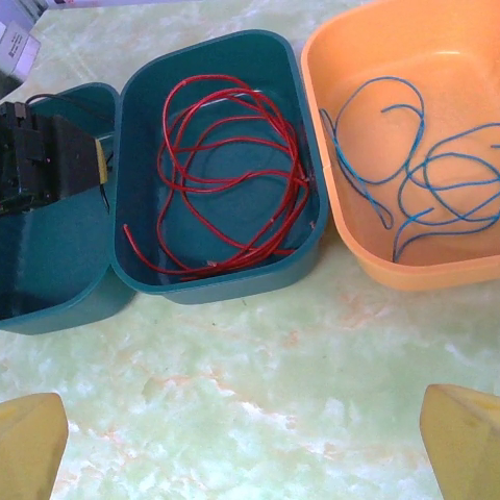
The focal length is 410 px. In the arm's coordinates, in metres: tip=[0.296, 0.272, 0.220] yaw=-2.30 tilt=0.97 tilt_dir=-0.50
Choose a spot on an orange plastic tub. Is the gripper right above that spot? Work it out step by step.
Orange plastic tub: pixel (483, 59)
Where the gripper would land: (339, 447)
Error right in the image ≈ 0.161 m
Error up in the image ≈ 0.288 m
Image right, in the arm's axes = (cos(yaw), sin(yaw)) = (cos(-2.30), sin(-2.30)) = (-0.666, -0.746)
Image up, in the arm's axes = (-sin(yaw), cos(yaw)) = (0.746, -0.666)
Move = error right × image right + error up × image up = 0.161 × (-0.666, -0.746) + 0.288 × (0.746, -0.666) = (0.108, -0.312) m
Goal = tip + move = (0.296, 0.272) + (0.108, -0.312) = (0.404, -0.040) m
Length of the move = √(0.108² + (-0.312)²) = 0.330 m
Lined up (within 0.02 m)? 0.330 ≥ 0.02, so no
